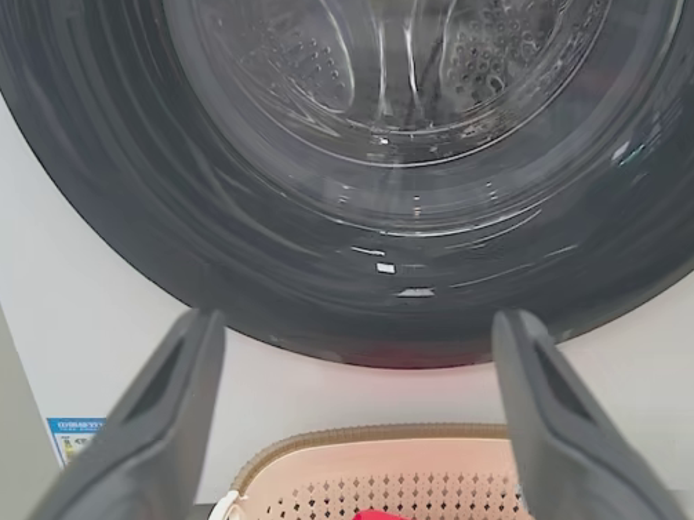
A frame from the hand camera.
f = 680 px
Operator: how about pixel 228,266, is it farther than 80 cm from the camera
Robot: Nope.
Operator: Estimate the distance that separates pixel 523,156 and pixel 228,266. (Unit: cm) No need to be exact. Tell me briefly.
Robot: Approximately 20 cm.
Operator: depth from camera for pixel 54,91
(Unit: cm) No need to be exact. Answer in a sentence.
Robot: The camera is 36 cm from pixel 54,91.
